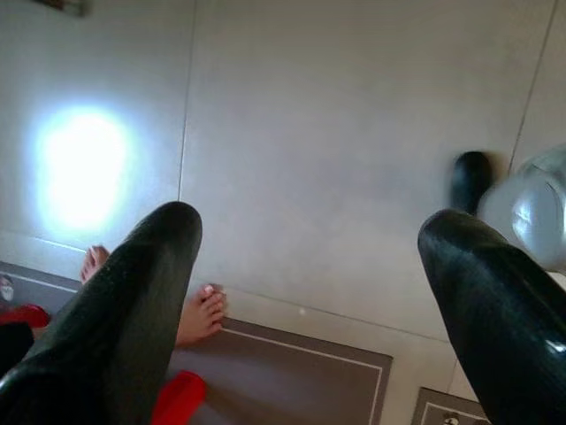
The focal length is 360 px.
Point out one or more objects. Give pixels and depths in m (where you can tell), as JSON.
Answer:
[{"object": "floor", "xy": [353, 132], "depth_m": 0.587}, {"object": "mat", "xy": [301, 381]}]

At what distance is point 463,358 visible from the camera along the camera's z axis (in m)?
0.079

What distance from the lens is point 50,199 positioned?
75.8 cm

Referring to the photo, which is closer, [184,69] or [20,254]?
[184,69]

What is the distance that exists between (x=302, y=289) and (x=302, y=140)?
272 millimetres

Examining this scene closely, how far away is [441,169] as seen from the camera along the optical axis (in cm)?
57.5

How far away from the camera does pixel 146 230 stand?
8.1cm

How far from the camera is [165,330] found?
74 mm

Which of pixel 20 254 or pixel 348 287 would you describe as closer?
pixel 348 287

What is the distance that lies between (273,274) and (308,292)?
7.2 cm

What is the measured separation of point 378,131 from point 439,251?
1.705ft

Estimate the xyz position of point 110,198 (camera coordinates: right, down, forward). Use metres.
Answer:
(-0.347, -0.025, 0.716)

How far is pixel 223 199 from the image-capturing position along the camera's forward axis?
2.169 ft

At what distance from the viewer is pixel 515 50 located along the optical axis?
0.519 meters

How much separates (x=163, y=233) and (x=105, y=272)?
0.019 meters

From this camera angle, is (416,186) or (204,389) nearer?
(416,186)

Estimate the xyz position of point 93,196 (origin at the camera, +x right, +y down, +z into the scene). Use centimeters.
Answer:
(-38.9, -3.1, 72.7)

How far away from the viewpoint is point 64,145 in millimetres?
729
